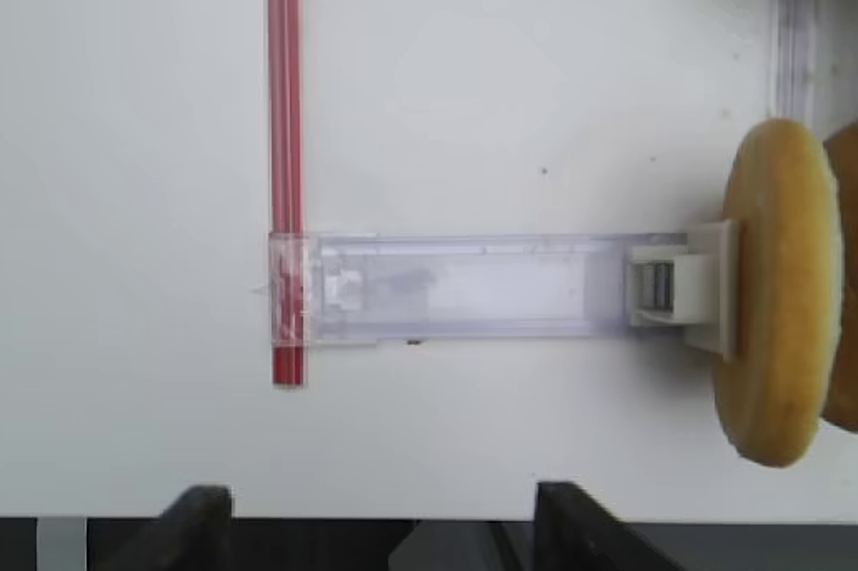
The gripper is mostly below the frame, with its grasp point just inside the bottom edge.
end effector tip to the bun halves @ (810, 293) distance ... 5 in.
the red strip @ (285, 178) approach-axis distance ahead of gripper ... 7 in.
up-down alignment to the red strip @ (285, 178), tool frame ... Up by 1 in.
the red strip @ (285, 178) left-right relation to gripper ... Left.
